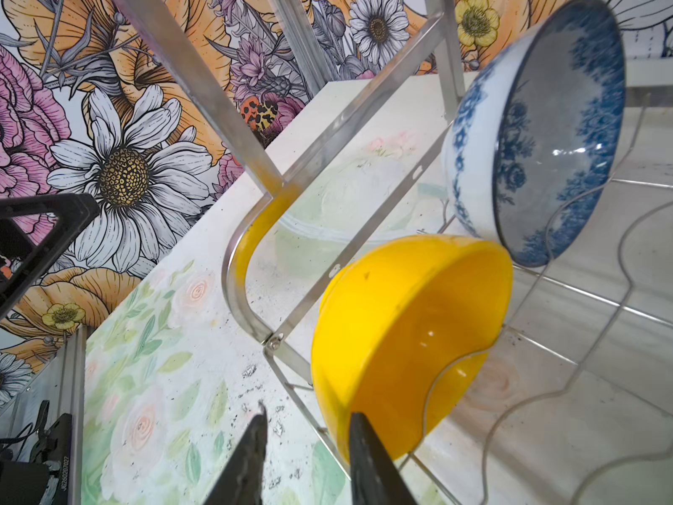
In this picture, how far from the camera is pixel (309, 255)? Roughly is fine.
35 centimetres
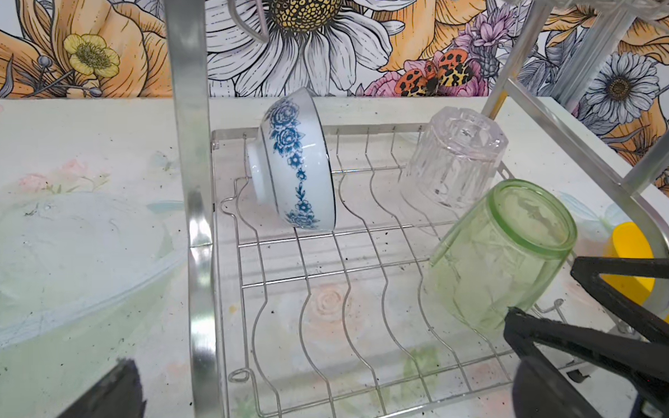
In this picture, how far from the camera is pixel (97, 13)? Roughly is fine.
44 centimetres
